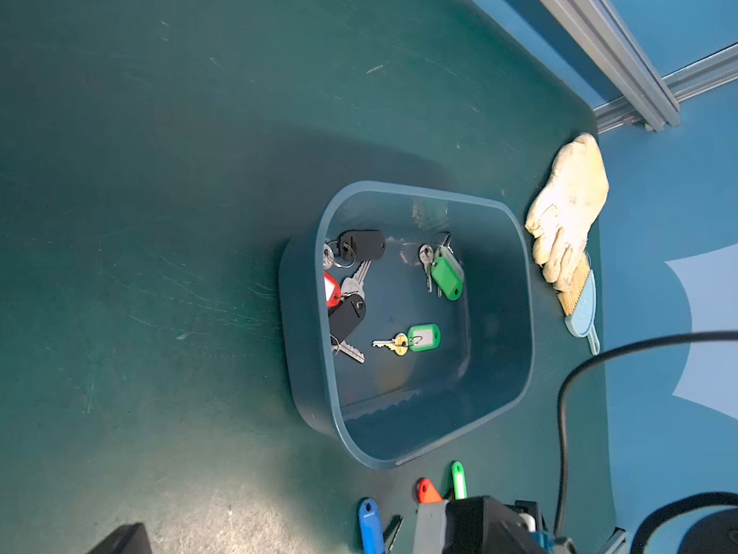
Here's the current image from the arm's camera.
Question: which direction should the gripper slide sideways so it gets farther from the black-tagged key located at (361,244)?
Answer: Left.

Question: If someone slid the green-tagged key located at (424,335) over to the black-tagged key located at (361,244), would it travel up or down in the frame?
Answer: Up.

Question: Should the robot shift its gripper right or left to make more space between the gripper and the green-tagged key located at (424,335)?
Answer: Left.

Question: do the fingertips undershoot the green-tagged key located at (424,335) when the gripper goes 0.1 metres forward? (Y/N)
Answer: Y.

